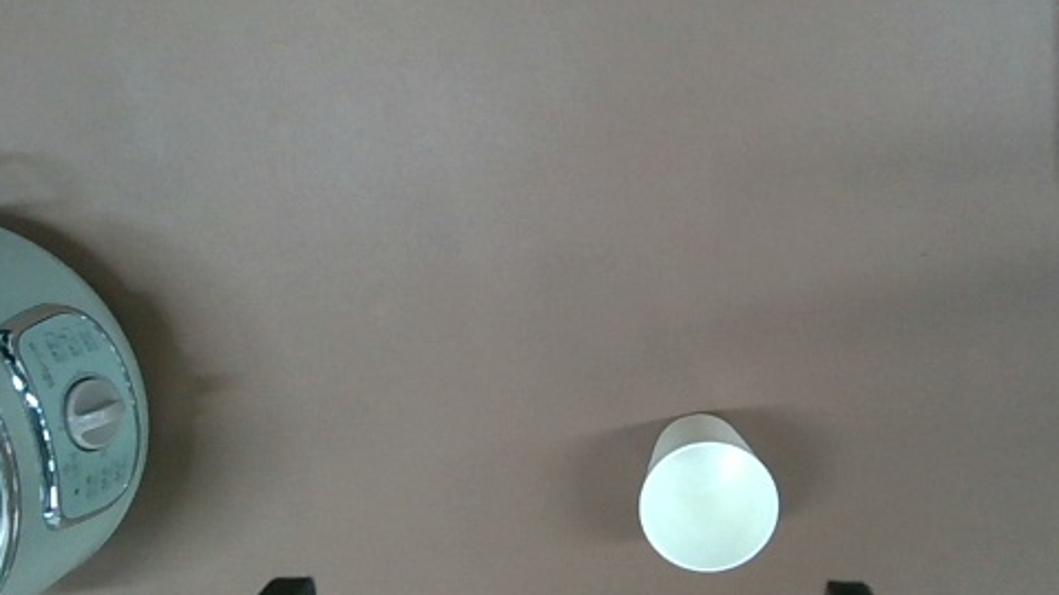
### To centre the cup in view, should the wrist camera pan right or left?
Right

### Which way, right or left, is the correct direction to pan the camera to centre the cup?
Right

